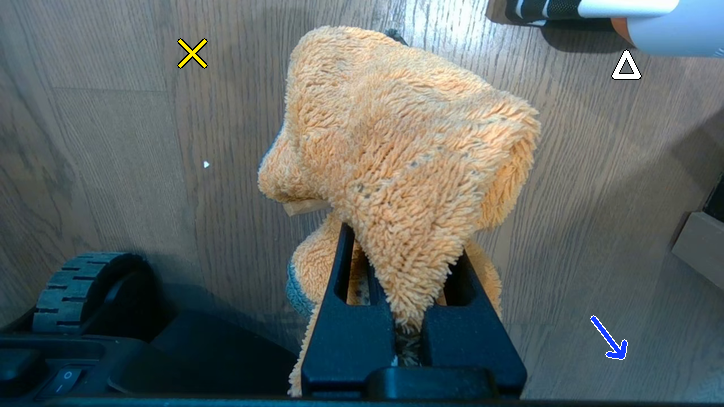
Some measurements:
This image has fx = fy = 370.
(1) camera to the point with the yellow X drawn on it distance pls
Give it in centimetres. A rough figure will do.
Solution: 38
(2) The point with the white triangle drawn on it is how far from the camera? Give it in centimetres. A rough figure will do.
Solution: 37
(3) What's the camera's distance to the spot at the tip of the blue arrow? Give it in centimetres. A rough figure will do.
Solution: 53
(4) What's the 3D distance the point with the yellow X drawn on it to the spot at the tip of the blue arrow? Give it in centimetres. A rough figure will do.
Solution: 69
